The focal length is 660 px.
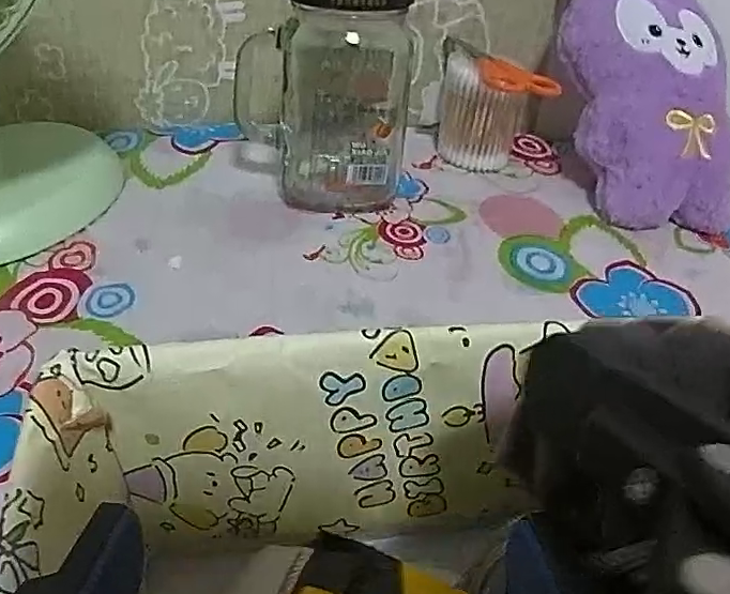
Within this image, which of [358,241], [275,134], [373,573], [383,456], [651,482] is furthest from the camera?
[275,134]

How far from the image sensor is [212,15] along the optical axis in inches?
17.59

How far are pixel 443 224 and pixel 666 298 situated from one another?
143 mm

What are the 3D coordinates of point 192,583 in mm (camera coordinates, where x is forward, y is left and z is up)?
(192, 55, -92)

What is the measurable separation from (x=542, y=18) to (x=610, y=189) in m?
0.164

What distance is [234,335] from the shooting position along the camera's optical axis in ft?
1.009

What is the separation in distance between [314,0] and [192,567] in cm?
27.9

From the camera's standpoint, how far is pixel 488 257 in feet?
1.233

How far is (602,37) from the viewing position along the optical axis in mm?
411

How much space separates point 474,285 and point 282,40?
17.3 centimetres

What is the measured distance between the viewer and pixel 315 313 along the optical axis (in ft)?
1.071

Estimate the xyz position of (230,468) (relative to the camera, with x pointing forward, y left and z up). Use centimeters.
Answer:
(17.2, 3.6, -4.6)

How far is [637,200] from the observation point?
0.410 metres

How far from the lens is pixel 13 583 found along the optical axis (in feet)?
0.335

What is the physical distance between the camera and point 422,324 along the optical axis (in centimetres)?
32.6

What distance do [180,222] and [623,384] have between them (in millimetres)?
328

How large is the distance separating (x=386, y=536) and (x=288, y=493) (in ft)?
0.136

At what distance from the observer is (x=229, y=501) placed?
181mm

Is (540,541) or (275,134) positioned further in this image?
(275,134)

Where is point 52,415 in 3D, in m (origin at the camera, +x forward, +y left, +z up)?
(0.136, 0.071, -0.026)

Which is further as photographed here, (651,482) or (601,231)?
(601,231)

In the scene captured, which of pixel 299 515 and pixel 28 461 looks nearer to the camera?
pixel 28 461

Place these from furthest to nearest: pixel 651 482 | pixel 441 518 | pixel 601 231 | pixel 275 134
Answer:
1. pixel 275 134
2. pixel 601 231
3. pixel 441 518
4. pixel 651 482
